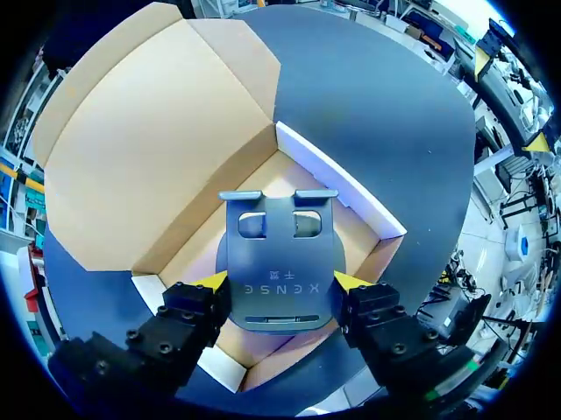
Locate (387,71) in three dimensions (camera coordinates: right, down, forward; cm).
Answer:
(18.0, -23.1, 21.6)

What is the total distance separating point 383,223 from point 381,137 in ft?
0.367

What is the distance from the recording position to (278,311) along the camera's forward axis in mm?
86

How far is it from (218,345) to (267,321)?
0.104 metres

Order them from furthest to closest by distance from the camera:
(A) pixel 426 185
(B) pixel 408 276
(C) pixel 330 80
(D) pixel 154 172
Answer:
1. (C) pixel 330 80
2. (A) pixel 426 185
3. (B) pixel 408 276
4. (D) pixel 154 172

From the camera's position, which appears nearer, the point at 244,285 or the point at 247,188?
the point at 244,285

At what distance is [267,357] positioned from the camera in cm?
13.2

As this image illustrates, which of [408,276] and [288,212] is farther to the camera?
[408,276]

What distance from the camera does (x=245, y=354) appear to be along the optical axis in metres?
0.133

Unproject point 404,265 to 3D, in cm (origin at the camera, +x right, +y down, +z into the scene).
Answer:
(12.2, 6.0, 14.8)

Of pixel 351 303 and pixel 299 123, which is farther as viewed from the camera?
pixel 299 123

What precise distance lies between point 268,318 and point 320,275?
0.121ft

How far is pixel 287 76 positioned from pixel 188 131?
17.6 centimetres

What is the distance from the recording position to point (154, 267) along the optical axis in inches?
5.67

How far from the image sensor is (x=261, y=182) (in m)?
0.171

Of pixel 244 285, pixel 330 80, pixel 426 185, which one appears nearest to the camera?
pixel 244 285

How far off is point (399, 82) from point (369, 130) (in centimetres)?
15.2

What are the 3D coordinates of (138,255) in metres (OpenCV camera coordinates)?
(-0.126, 0.044, 0.123)

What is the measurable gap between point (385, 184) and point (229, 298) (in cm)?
17.2

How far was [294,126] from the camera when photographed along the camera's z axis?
188mm

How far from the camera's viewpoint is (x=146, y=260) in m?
0.131

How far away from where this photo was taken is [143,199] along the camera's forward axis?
11.1 centimetres

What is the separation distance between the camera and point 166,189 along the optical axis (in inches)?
4.69
